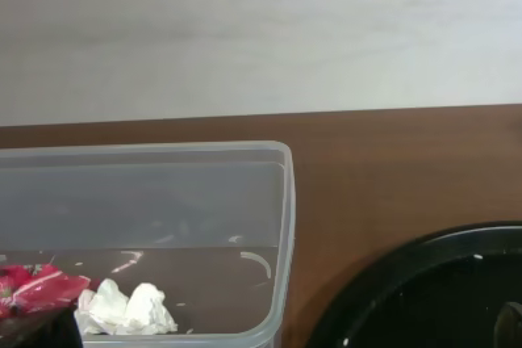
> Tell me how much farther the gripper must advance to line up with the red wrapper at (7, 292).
18.3 cm.
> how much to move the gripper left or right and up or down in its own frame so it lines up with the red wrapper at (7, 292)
21.9 cm to the left; 15.2 cm down.
